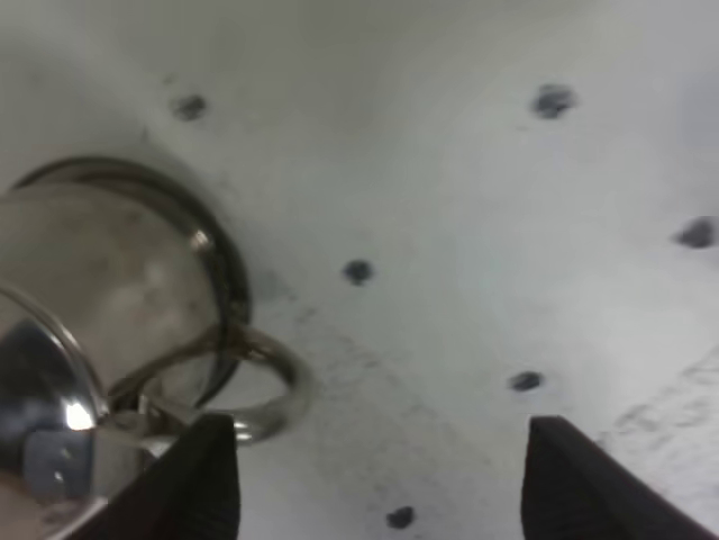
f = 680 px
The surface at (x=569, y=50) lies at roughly 20 centimetres from the camera.
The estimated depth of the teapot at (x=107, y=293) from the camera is 18 centimetres.
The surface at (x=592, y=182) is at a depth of 21 centimetres.
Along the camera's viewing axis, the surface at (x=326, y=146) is 22 centimetres out.
